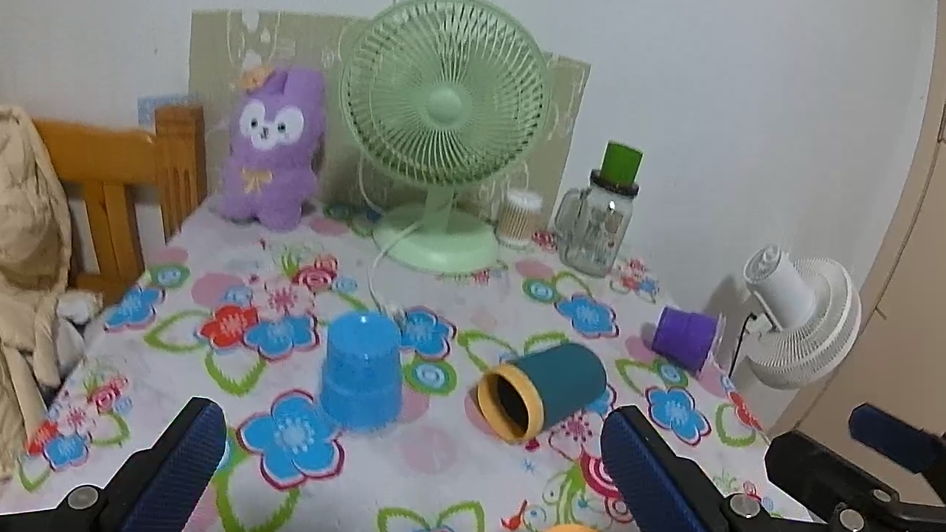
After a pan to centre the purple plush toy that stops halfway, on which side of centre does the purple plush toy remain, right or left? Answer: left
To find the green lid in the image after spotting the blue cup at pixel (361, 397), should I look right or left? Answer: right
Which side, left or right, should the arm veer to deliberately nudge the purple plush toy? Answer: left
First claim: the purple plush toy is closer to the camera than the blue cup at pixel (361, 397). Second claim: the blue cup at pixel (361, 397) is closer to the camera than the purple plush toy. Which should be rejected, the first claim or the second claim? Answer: the first claim
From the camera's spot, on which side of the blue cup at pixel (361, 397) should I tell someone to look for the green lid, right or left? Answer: right
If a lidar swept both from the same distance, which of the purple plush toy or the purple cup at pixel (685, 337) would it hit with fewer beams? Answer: the purple cup
